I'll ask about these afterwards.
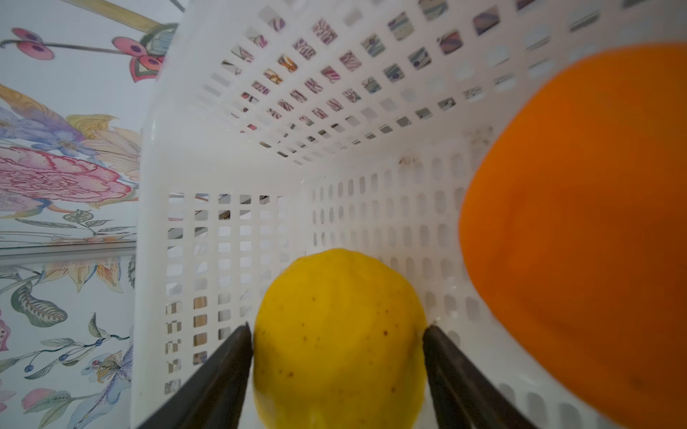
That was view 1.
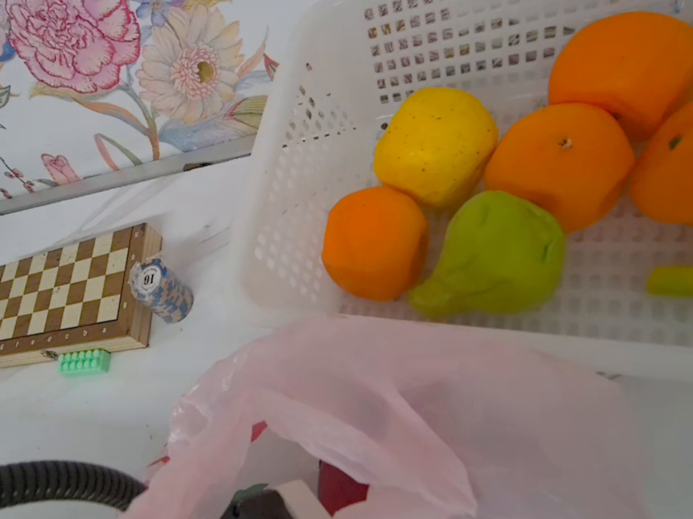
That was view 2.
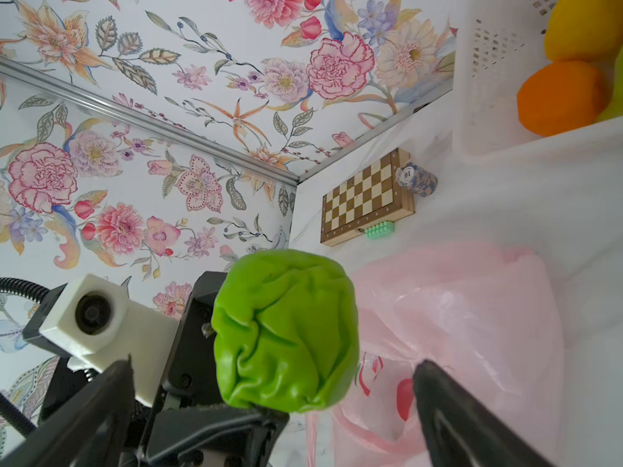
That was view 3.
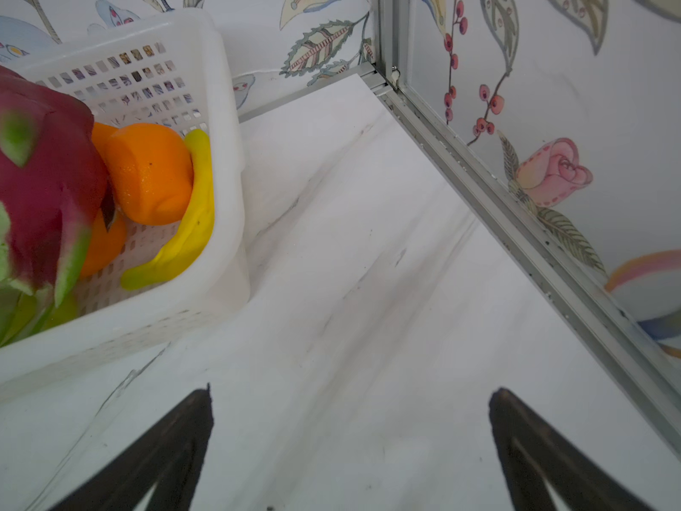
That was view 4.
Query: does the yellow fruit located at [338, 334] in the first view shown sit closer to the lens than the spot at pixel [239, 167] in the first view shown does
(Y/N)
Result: Y
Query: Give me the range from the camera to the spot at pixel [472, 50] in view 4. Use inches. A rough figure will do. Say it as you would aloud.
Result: eleven inches
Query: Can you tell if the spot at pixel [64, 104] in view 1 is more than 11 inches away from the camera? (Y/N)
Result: N
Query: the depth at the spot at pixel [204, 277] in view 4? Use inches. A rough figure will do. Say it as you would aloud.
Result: five inches
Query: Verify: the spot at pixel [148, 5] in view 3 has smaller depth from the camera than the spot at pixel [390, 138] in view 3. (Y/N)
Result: Y
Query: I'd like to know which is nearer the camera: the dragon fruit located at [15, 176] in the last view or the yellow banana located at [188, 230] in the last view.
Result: the dragon fruit
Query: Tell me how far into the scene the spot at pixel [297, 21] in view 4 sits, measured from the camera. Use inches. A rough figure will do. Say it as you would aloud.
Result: thirteen inches
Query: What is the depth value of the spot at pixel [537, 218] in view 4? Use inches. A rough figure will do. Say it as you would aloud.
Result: eleven inches
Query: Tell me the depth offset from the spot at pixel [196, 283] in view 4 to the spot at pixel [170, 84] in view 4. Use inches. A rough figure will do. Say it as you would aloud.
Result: six inches
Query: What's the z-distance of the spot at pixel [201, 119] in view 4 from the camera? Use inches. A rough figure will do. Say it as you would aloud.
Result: twelve inches
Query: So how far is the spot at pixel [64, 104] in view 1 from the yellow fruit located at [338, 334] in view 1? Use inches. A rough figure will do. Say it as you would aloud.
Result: nine inches
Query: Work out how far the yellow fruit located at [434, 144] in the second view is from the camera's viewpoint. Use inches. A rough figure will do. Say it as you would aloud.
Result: fourteen inches
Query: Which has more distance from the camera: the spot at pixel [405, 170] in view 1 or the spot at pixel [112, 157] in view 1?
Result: the spot at pixel [112, 157] in view 1
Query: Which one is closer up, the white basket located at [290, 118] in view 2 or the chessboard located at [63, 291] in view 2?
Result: the white basket
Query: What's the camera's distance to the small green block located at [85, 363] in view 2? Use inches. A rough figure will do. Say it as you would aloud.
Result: seventeen inches
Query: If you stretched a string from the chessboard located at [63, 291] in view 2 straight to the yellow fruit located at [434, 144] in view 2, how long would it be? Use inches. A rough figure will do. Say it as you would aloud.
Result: fifteen inches
